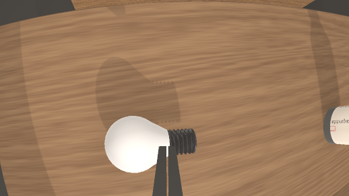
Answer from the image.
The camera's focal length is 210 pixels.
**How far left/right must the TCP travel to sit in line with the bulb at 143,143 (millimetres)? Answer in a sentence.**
That's 20 mm left.

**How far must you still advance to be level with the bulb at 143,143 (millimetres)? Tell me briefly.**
Roughly 29 mm.

